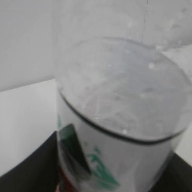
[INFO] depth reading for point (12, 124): 291 mm
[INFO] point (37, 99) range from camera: 347 mm
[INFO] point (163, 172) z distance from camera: 78 mm
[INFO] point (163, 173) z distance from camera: 78 mm
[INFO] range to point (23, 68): 388 mm
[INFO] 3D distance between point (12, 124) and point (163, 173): 260 mm
